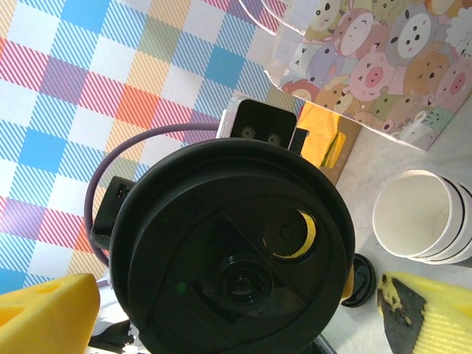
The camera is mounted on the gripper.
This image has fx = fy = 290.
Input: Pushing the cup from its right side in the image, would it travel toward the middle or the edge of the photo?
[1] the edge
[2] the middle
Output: [2]
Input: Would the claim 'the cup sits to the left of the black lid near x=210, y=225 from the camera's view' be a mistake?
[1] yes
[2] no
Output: [1]
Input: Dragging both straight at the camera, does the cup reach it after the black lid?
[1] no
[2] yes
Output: [2]
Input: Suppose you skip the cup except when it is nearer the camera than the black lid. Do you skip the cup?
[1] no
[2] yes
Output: [2]
